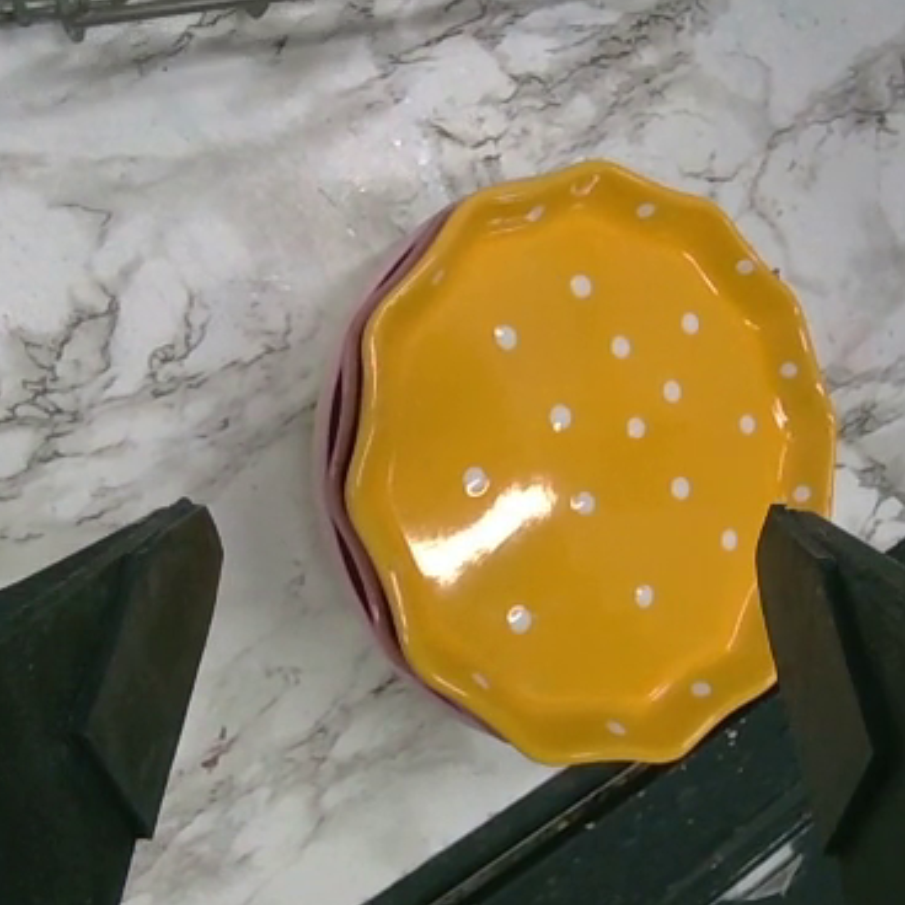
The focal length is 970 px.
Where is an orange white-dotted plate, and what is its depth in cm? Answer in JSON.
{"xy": [596, 399], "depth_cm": 32.8}
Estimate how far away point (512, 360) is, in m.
0.312
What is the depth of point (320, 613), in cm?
33.4
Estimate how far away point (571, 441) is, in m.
0.322
